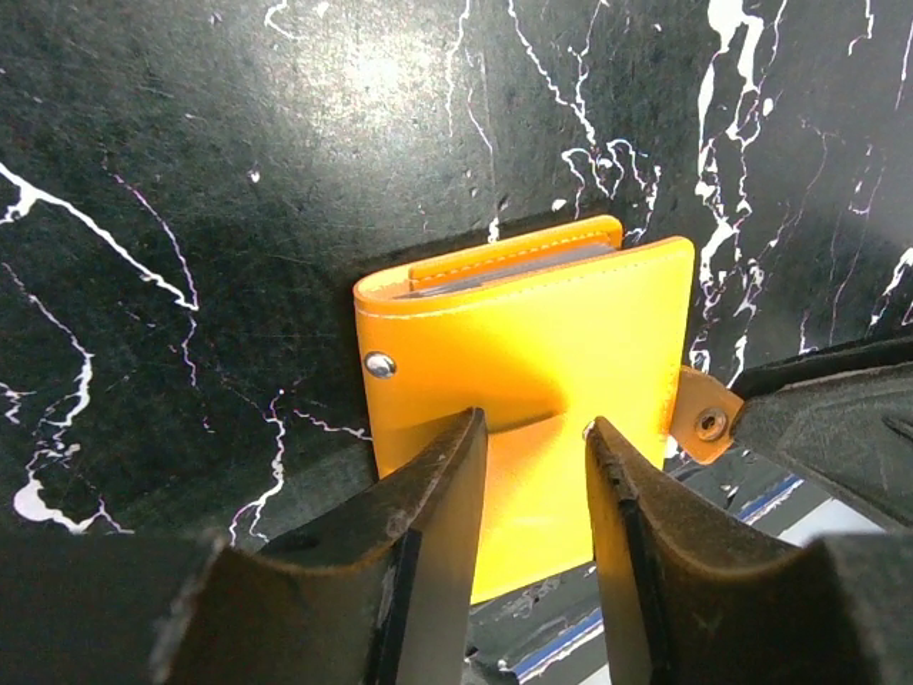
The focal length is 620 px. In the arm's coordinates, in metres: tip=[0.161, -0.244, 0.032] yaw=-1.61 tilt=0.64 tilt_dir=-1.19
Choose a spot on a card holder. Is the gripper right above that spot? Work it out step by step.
Card holder: pixel (522, 327)
Spot straight below the gripper: (523, 415)
Offset right in the image ≈ 0.001 m
Offset up in the image ≈ 0.025 m
Image right, in the arm's axes = (cos(yaw), sin(yaw)) = (cos(-1.61), sin(-1.61)) = (-0.039, -0.999)
Image up, in the arm's axes = (-sin(yaw), cos(yaw)) = (0.999, -0.039)
Move = offset right · image right + offset up · image up = 0.001 · (-0.039, -0.999) + 0.025 · (0.999, -0.039) = (0.025, -0.002) m
Goal = tip + move = (0.161, -0.244) + (0.025, -0.002) = (0.186, -0.246) m
Length of the move = √(0.025² + (-0.002)²) = 0.025 m
Lined up (within 0.02 m)? 0.025 ≥ 0.02, so no
